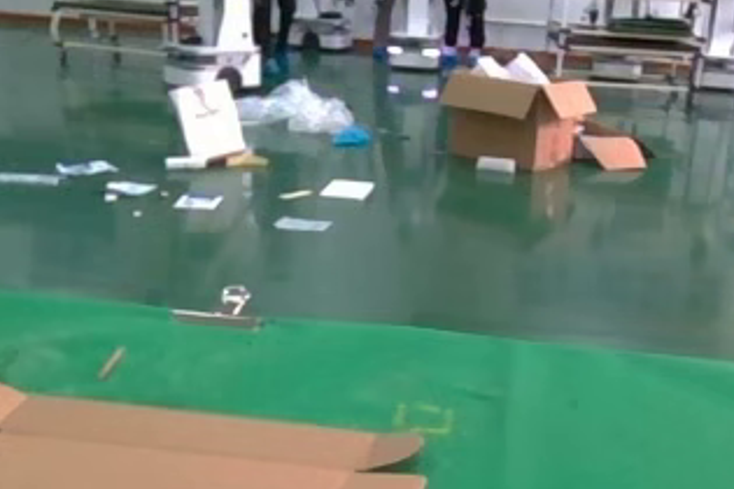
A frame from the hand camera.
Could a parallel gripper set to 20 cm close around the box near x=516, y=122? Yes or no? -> No
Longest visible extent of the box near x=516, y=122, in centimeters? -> 55.3
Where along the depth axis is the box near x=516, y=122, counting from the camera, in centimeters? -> 397.9
